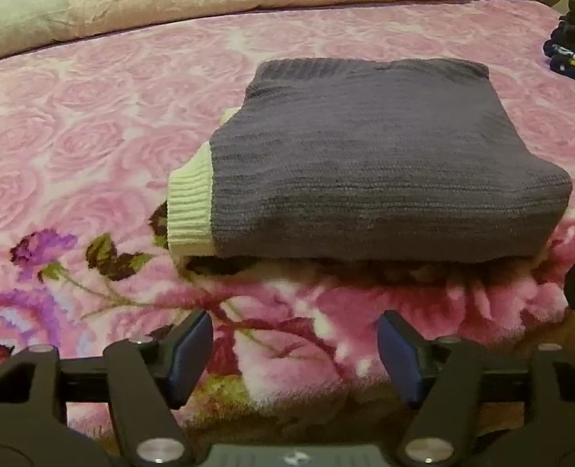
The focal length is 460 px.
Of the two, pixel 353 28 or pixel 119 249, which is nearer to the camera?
pixel 119 249

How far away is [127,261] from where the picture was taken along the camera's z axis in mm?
335

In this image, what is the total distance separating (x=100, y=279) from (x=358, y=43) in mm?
555

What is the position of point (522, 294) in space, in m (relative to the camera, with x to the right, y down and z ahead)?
(0.170, 0.046, 0.301)

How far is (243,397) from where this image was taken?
0.25m

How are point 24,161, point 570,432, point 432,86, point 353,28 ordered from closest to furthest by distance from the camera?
point 570,432 < point 432,86 < point 24,161 < point 353,28

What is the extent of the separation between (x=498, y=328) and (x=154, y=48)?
659 mm

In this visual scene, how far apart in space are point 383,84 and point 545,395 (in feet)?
1.16

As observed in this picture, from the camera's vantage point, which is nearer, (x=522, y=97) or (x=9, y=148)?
(x=9, y=148)

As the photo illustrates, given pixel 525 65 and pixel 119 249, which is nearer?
pixel 119 249

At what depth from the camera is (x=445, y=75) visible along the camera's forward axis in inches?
16.11

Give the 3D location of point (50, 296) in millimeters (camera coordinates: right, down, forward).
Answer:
(-176, 48, 307)

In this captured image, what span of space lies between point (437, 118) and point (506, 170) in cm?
7.2

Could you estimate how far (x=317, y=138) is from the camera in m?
0.31

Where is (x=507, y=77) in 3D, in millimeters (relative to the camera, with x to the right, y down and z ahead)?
(323, -227, 591)

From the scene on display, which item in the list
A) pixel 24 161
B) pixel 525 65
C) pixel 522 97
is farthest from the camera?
pixel 525 65

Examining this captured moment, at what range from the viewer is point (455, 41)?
2.314ft

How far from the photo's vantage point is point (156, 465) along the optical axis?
60mm

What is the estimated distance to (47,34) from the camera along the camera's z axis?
0.72 metres

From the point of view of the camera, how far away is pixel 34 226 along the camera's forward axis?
365 millimetres

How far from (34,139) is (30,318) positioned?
0.28 metres

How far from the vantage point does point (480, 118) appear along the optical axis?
0.35 m

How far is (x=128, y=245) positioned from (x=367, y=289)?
0.19m
